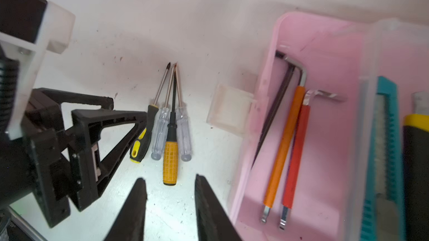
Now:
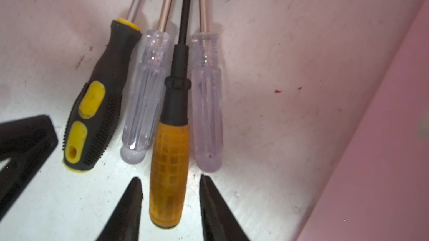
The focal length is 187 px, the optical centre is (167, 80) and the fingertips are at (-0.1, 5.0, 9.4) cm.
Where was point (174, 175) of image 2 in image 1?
[172, 160]
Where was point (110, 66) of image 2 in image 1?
[148, 121]
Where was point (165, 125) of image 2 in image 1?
[168, 141]
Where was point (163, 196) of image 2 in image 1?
[168, 170]
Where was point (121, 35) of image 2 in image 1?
[151, 109]
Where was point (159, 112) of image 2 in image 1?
[166, 138]
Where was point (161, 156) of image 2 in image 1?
[167, 152]
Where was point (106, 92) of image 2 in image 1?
[146, 130]
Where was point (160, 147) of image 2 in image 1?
[166, 149]
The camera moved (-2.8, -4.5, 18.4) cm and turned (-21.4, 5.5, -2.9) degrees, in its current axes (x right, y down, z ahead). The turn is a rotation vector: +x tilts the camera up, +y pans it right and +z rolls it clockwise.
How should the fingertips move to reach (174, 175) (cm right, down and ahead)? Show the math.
Match in image 1: (172, 160)
Lens distortion: small
With the camera's turn undone = (172, 160) rotated by (21.4, -5.5, 2.9) degrees = (152, 86)
Disparity in y = 86 − 175 = -89 px
Pixels from centre = 86 − 80 = 6 px
Depth = (focal length × move down − pixels from centre × move ahead) ÷ disparity = (187 × (-4.5) − 6 × 18.4) ÷ (-89) = (-841.5 − 110.4) ÷ (-89) = -951.9 ÷ (-89) = 10.7 cm
Right of the camera ≈ 0.4 cm
Down from the camera ≈ 5.1 cm
From the fingertips = (right, down, depth) − fingertips = (0.4, 5.1, 10.7) − (-0.1, 5.0, 9.4) = (0.5, 0.1, 1.3) cm
If I closed now, would that point be between the fingertips? maybe
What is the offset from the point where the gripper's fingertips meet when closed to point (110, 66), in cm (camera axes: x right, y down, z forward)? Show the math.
Match in image 1: (148, 121)
Lens distortion: small, but non-square pixels can throw off triangulation
Estimated depth ≈ 10.1 cm
Right of the camera = (x − centre x) × depth ÷ focal length = (110 − 167) × 10.1 ÷ 187 = -3.1 cm
Down from the camera = (y − centre y) × depth ÷ focal length = (66 − 80) × 10.1 ÷ 187 = -0.8 cm
From the fingertips = (right, down, depth) − fingertips = (-3.1, -0.8, 10.1) − (-0.1, 5.0, 9.4) = (-3.0, -5.8, 0.7) cm
If I closed now, would that point be between the fingertips? no
